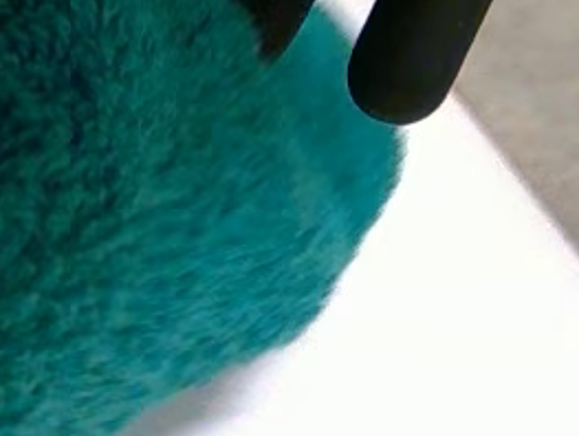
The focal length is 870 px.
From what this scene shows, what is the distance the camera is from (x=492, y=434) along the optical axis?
0.28 metres

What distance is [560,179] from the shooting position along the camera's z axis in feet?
2.13

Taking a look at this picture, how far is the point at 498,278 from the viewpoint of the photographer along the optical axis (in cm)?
40.6

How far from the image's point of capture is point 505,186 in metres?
0.59
